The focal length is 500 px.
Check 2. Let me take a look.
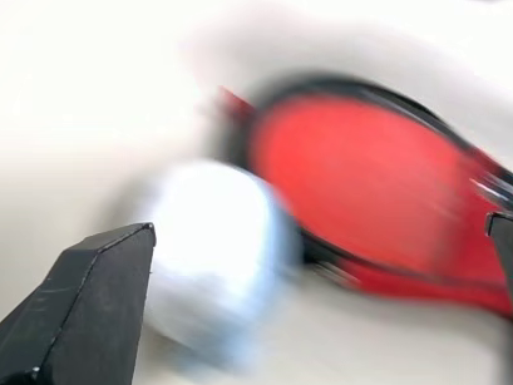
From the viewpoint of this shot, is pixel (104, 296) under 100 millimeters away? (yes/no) yes
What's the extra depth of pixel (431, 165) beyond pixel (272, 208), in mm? The depth gap between pixel (272, 208) and the farther pixel (431, 165) is 119 millimeters.
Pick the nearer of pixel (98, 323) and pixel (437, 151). Between pixel (98, 323) and pixel (437, 151), the lens is nearest to pixel (98, 323).
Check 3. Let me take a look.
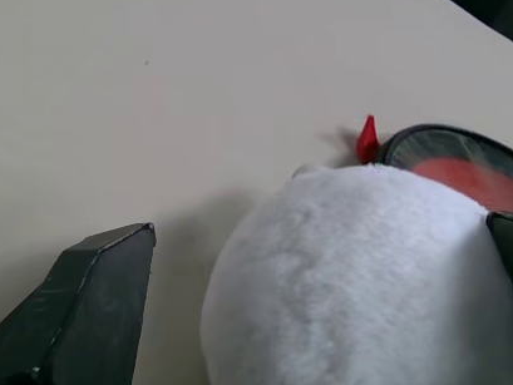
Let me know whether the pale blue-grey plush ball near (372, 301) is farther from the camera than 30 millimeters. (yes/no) yes
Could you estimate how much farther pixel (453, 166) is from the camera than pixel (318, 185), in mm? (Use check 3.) The additional distance from the camera to pixel (453, 166), beyond pixel (318, 185), is 120 millimeters.
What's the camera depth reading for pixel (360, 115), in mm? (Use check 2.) Measured from the camera, pixel (360, 115) is 334 millimeters away.
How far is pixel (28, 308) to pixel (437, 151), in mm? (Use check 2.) The estimated distance from pixel (437, 151) to pixel (28, 308) is 311 millimeters.
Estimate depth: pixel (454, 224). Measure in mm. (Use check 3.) Measured from the camera, pixel (454, 224) is 98 millimeters away.
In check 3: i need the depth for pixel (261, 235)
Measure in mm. Judging by eye, pixel (261, 235) is 100 millimeters from the camera.
